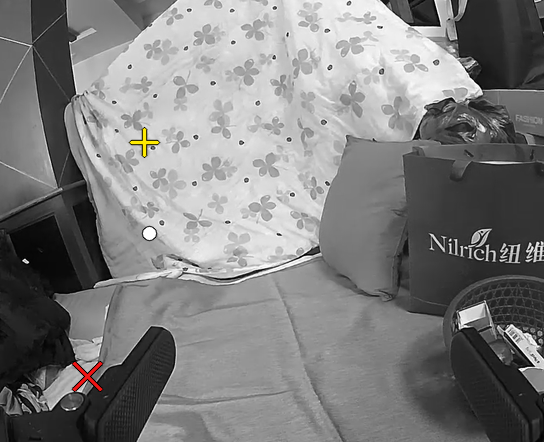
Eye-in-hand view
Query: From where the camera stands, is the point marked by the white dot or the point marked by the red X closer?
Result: the point marked by the red X
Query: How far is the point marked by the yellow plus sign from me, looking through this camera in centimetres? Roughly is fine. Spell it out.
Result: one hundred twenty-four centimetres
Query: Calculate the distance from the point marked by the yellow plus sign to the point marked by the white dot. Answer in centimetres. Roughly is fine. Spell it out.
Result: thirty-six centimetres
